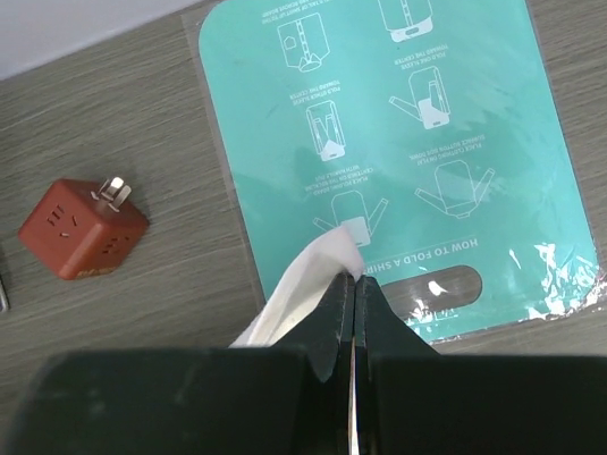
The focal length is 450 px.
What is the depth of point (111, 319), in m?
0.377
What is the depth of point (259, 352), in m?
0.035
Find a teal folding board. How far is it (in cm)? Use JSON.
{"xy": [379, 87], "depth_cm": 33.7}
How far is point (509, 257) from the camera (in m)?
0.327
